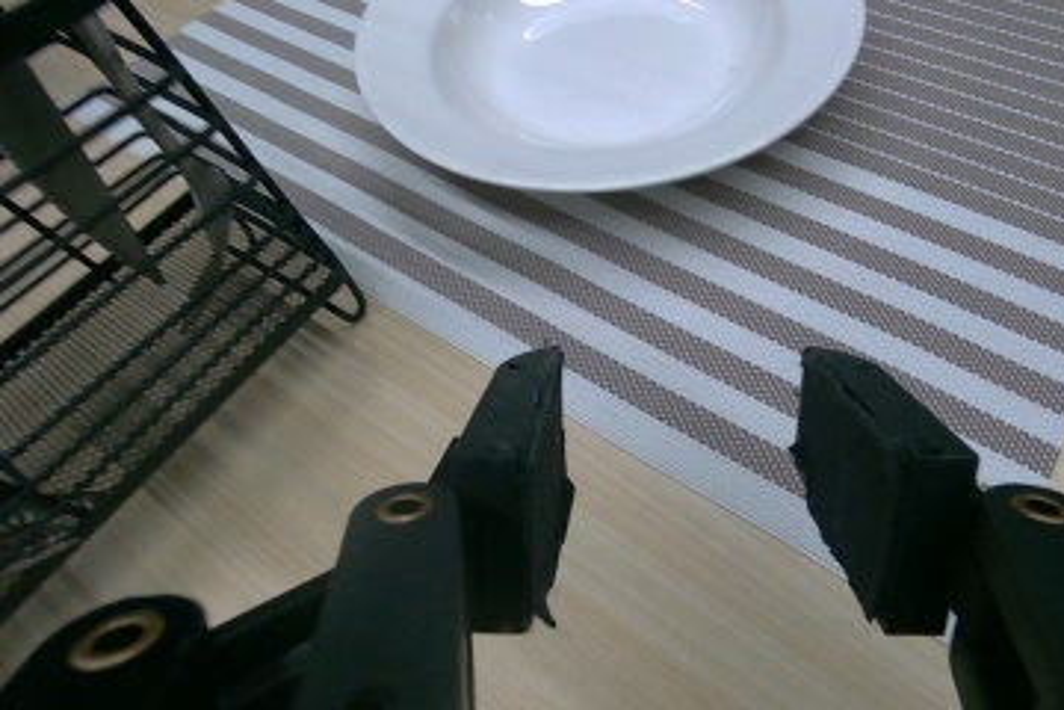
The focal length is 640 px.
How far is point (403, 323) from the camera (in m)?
0.24
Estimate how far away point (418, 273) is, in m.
0.25
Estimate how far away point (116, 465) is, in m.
0.21
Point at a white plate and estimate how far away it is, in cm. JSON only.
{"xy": [551, 96], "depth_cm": 28.3}
